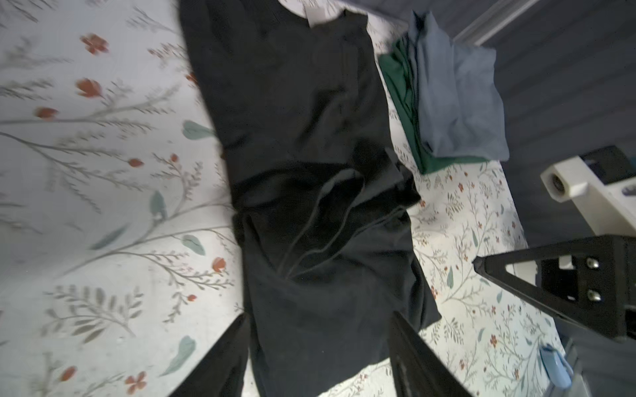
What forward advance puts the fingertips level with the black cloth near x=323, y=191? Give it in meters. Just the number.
0.119

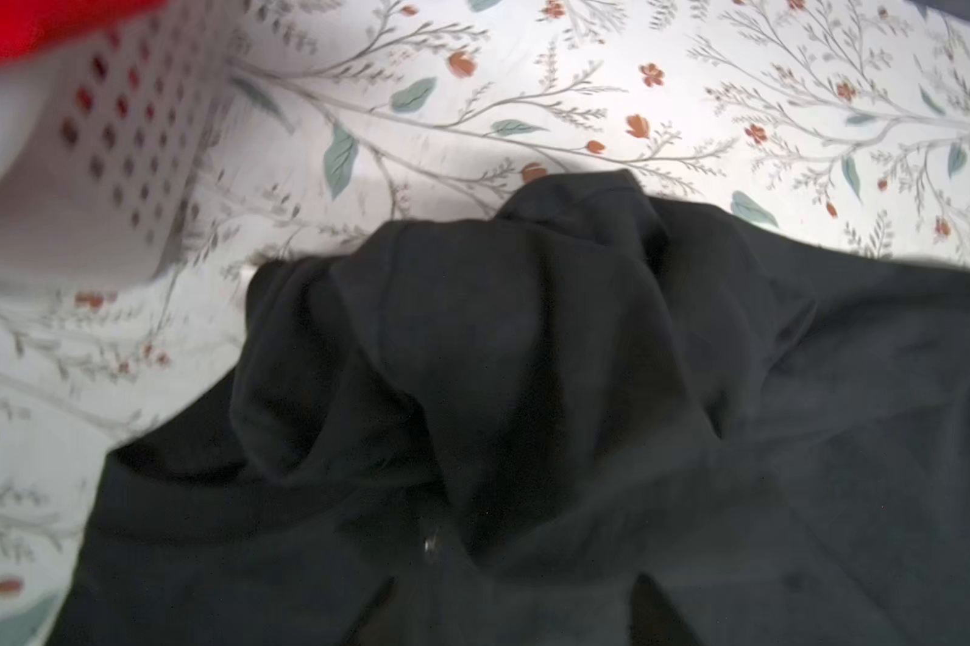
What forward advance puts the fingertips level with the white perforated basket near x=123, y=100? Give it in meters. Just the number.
0.099

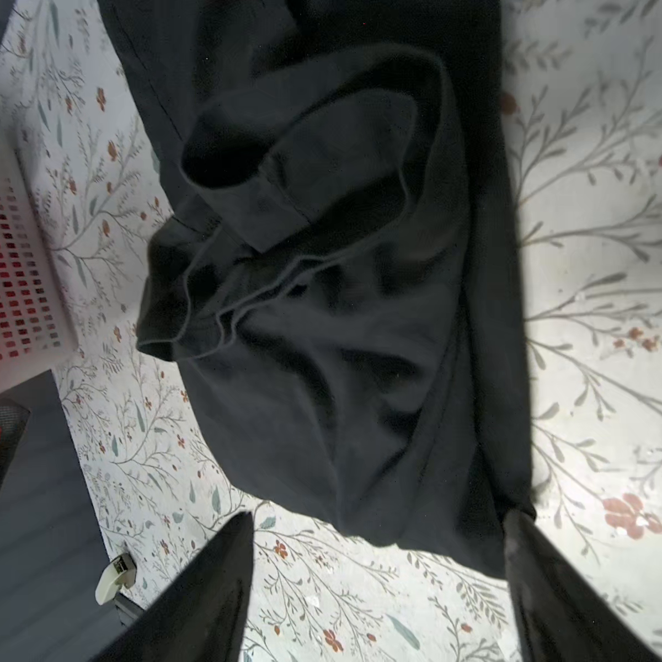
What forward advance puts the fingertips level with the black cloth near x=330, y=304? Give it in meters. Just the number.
0.093

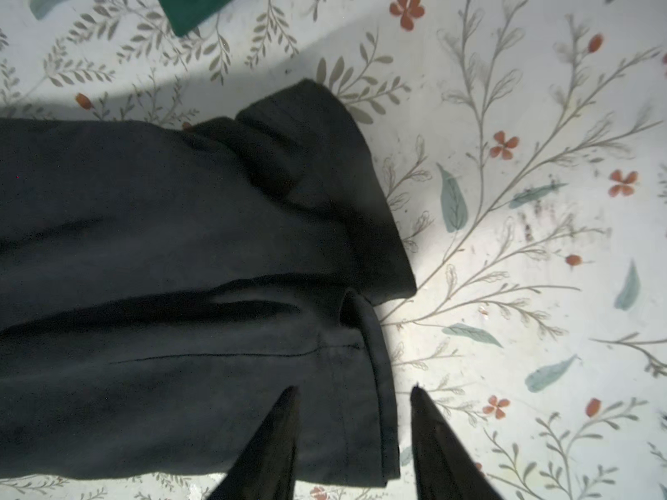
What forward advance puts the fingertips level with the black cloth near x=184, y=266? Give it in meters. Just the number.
0.072

